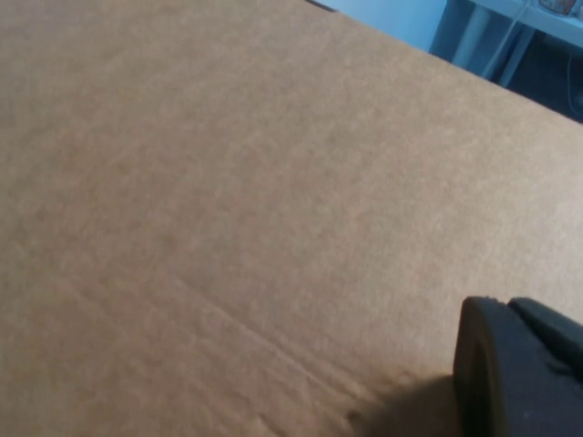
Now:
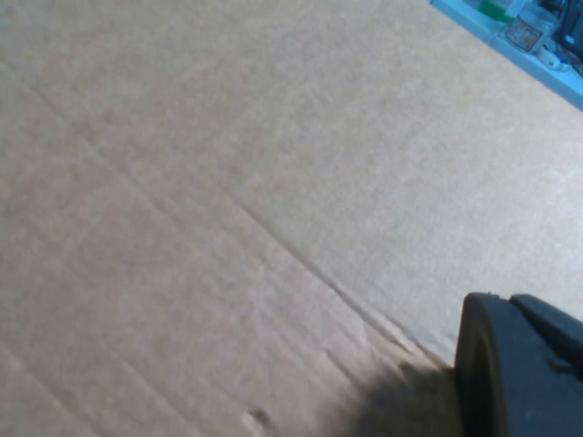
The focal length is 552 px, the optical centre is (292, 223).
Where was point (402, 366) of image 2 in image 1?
[348, 416]
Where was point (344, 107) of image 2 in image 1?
[290, 151]
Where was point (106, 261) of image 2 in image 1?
[31, 359]
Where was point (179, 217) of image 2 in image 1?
[109, 299]
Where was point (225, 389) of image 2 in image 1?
out of view
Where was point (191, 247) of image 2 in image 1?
[120, 328]
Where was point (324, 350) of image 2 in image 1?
[259, 415]
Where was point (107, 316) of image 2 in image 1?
[30, 415]
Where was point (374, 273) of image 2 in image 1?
[320, 320]
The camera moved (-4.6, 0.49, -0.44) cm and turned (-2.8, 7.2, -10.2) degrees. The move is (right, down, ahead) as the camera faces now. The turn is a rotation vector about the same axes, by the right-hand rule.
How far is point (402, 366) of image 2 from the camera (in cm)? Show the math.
Match in image 1: (348, 416)
Lens distortion: small
Without the rotation = (348, 416) rotated by (2.8, -7.2, 10.2) degrees = (246, 387)
Shift in x = 246 - 402 = -156 px
Pixels from centre = 246 - 292 = -46 px
Depth = (focal length * move right - pixels from centre * move ahead) / shift = (552 * (-4.6) - (-46) * (-0.44)) / (-156) = (-2539.2 - 20.24) / (-156) = -2559.44 / (-156) = 16.4 cm
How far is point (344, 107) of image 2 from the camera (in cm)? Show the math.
Match in image 1: (290, 151)
Lens distortion: small
Without the rotation = (290, 151) rotated by (2.8, -7.2, 10.2) degrees = (236, 117)
Shift in x = 236 - 344 = -108 px
Pixels from centre = 236 - 292 = -56 px
Depth = (focal length * move right - pixels from centre * move ahead) / shift = (552 * (-4.6) - (-56) * (-0.44)) / (-108) = (-2539.2 - 24.64) / (-108) = -2563.84 / (-108) = 23.7 cm
